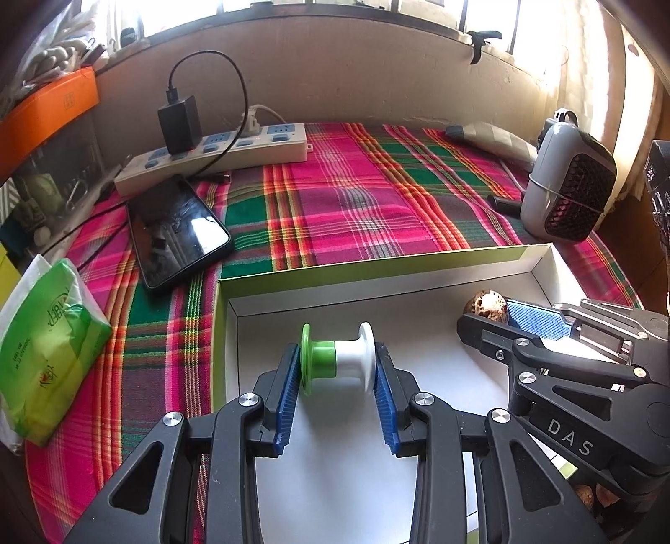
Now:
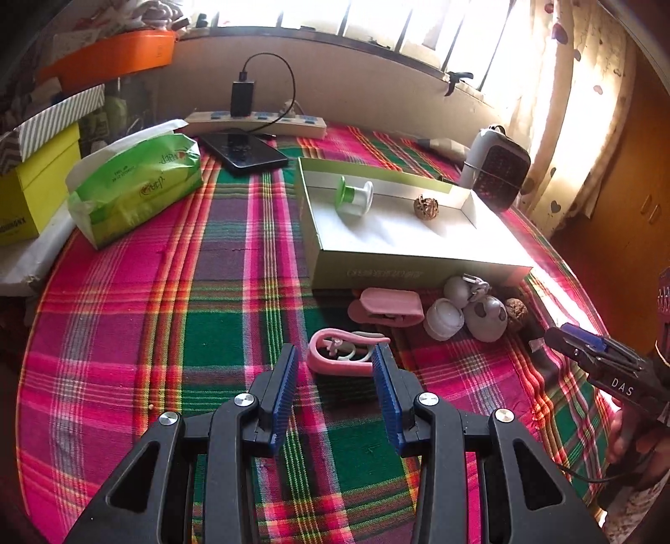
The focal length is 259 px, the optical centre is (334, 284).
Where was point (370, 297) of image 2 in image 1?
out of view
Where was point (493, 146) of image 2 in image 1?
[575, 156]
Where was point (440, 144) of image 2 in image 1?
[478, 133]
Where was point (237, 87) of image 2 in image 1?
[165, 115]
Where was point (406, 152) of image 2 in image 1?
[435, 154]
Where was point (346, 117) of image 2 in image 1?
[343, 111]
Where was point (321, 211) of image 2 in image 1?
hidden
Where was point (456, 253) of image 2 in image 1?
hidden
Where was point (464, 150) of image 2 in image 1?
[511, 140]
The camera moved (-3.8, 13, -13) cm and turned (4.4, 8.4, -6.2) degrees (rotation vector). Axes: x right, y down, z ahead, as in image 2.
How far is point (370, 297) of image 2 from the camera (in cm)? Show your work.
Match in image 1: out of view, so can't triangulate
Estimated depth: about 15.6 cm
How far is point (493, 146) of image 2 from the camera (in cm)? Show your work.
Match in image 1: (575, 156)
Lens distortion: too large to triangulate
Estimated depth: about 29.7 cm
